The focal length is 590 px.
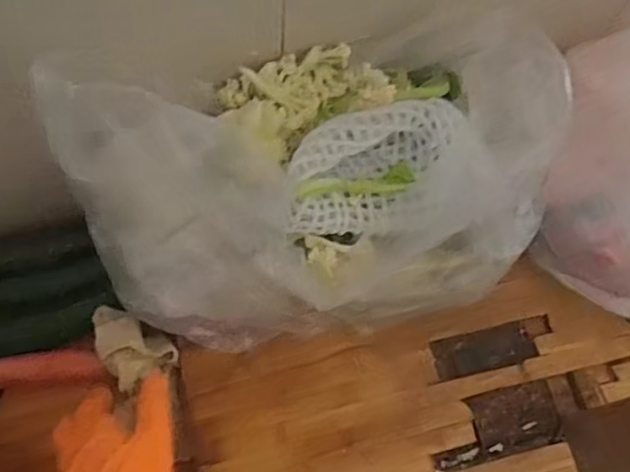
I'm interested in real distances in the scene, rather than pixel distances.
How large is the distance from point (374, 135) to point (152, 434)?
310 mm

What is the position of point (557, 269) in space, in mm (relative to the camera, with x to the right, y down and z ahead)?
(246, 33, 605)

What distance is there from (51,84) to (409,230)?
313 millimetres

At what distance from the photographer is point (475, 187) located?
1.749 ft

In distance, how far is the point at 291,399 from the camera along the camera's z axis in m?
0.574

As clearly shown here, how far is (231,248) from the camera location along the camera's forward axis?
0.480m

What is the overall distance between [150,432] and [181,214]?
0.593ft

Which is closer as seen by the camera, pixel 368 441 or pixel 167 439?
pixel 167 439

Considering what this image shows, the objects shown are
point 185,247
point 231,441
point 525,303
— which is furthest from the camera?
point 525,303

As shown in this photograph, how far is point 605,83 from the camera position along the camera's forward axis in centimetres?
61.0

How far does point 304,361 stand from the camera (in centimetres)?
58.6

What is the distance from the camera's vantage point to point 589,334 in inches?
24.74

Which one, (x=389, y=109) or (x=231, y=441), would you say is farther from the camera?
(x=231, y=441)

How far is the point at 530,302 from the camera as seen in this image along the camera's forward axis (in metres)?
0.634

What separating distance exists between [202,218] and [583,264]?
0.371 metres

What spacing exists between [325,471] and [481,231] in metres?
0.266

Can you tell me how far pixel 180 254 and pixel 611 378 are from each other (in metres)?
0.452

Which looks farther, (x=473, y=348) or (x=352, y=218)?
(x=473, y=348)

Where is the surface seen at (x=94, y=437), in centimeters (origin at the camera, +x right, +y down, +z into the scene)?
(-18.3, 16.7, 48.5)

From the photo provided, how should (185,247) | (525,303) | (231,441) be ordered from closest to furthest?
1. (185,247)
2. (231,441)
3. (525,303)

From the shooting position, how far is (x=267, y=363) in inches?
22.99

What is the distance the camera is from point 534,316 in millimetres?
627

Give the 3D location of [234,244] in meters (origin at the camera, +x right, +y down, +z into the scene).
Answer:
(-0.066, 0.006, 0.476)
